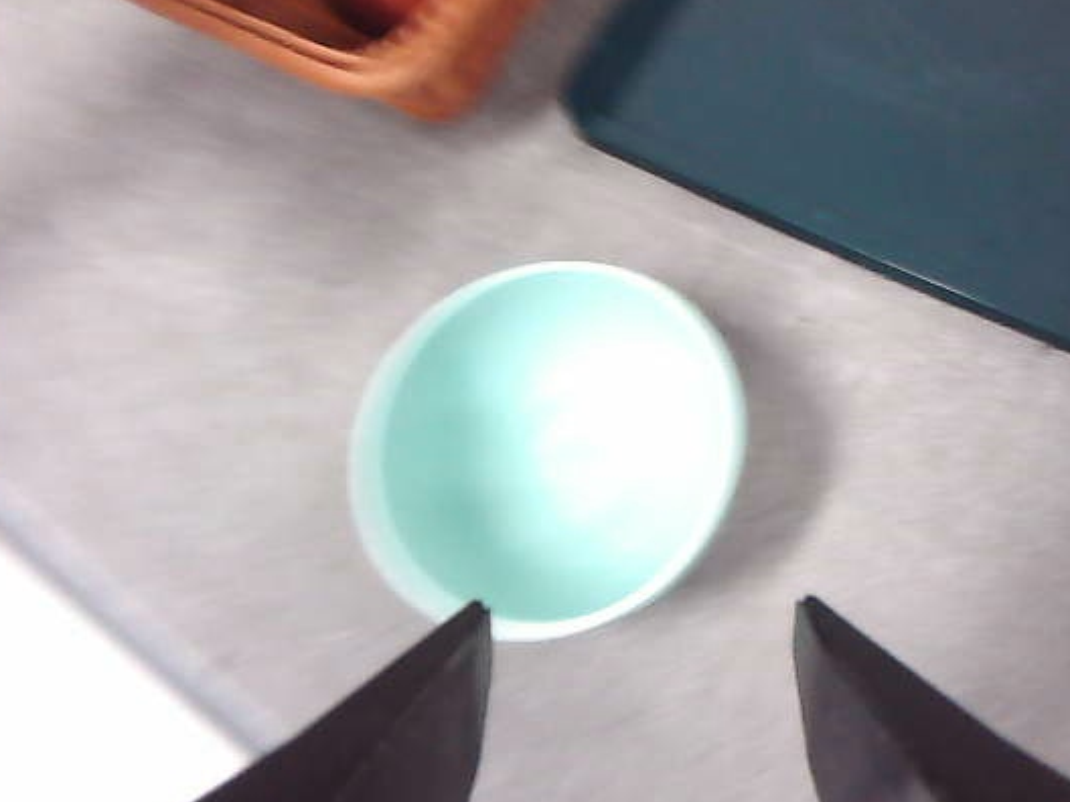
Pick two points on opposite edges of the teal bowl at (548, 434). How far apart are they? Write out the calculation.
Actual size ~ 11.7 cm
Edges: (547, 264), (547, 638)
Size in pixels = 638 - 264 = 374 px
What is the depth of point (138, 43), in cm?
46.8
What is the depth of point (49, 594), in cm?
36.1
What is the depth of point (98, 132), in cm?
45.1
